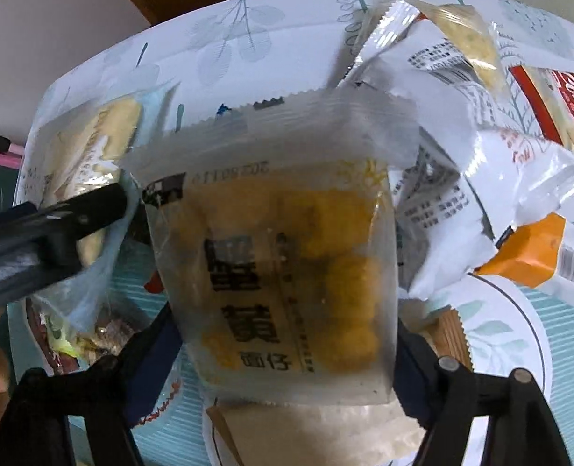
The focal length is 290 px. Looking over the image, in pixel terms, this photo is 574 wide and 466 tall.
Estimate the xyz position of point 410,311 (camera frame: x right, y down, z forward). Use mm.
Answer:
(56, 35, 117)

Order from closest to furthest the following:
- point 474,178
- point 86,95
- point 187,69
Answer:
point 474,178 < point 187,69 < point 86,95

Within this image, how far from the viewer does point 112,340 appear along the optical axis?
0.14 metres

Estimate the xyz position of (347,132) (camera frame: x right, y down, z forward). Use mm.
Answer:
(15, -24, 65)

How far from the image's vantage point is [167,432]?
132 millimetres

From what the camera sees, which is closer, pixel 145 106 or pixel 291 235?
pixel 291 235

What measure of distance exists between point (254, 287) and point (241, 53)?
0.16 metres

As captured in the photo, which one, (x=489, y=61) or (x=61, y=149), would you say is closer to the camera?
(x=489, y=61)

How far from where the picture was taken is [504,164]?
0.217 ft

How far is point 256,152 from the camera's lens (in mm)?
70

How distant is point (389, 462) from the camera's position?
3.94 inches

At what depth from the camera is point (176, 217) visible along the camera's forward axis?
0.08 meters

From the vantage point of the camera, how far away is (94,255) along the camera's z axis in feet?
0.39

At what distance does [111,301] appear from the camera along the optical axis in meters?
0.15

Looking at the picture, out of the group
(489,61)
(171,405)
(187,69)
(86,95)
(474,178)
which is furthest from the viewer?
(86,95)

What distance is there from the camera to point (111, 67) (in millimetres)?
192

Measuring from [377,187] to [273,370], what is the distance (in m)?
0.07

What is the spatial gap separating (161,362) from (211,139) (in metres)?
0.07

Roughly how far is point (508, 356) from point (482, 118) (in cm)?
11.4

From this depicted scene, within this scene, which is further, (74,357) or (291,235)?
(74,357)

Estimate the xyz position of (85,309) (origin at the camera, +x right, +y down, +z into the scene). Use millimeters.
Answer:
(-100, 39, 113)

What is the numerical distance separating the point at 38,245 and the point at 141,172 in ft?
0.15
